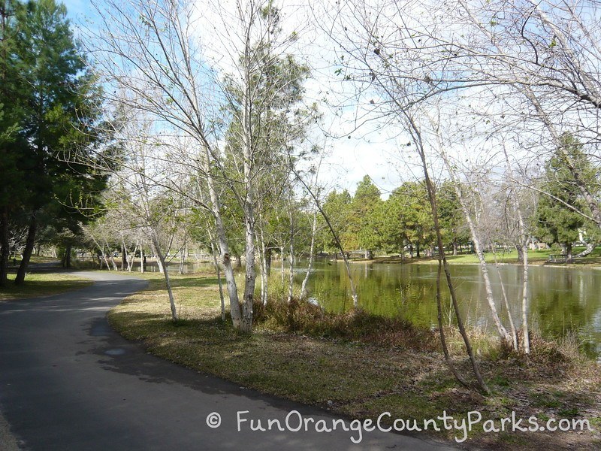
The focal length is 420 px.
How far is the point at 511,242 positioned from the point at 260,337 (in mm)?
6090

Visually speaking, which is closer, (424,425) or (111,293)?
(424,425)

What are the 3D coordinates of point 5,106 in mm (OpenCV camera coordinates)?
(-11999, -4845, 16922)

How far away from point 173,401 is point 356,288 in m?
18.5

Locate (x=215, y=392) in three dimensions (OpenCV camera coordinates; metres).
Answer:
(-1.15, 2.27, 5.64)

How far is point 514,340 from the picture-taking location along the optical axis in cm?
835

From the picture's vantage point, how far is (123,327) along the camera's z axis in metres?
10.4

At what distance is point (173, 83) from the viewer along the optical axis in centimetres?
827

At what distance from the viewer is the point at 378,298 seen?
1973 cm

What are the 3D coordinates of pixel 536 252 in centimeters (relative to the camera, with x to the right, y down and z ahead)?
(3437, 389, 6069)

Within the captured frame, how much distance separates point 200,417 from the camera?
477cm

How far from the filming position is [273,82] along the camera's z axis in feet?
31.8

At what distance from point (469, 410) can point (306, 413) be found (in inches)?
76.3

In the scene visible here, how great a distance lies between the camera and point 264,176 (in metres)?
11.2

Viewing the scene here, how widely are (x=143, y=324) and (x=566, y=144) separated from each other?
32.4 ft

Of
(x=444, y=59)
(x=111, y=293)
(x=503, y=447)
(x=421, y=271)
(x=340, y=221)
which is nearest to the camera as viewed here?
(x=503, y=447)

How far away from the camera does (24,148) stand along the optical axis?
18375 mm

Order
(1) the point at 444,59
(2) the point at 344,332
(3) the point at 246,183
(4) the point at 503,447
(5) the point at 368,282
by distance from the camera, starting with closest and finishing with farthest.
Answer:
(4) the point at 503,447
(1) the point at 444,59
(3) the point at 246,183
(2) the point at 344,332
(5) the point at 368,282

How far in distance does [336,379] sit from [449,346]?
3.93 meters

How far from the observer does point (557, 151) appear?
18.4ft

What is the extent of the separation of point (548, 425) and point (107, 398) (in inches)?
208

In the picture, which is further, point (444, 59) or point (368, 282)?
point (368, 282)

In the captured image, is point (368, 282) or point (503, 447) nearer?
point (503, 447)
